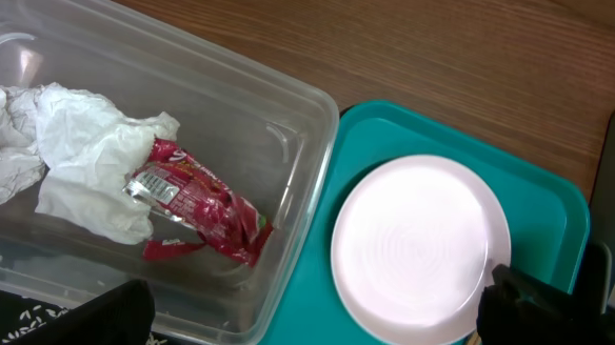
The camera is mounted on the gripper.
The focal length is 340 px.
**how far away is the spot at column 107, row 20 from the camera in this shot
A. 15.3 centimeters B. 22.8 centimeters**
B

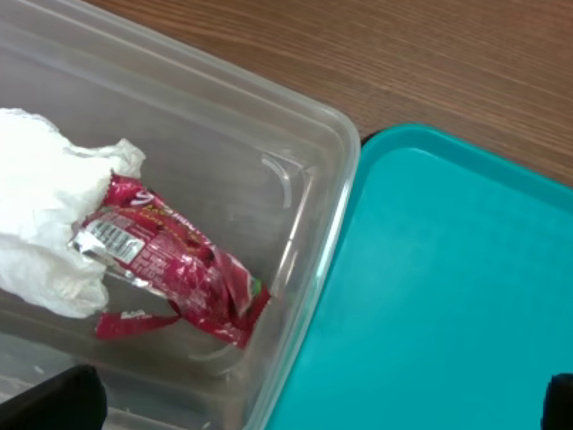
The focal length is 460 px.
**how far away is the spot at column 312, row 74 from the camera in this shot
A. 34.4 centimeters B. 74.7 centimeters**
A

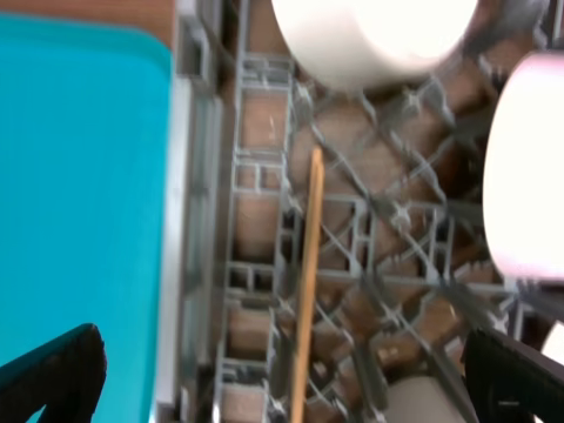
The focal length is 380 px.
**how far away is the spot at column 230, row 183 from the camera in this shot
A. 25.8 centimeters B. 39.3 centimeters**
A

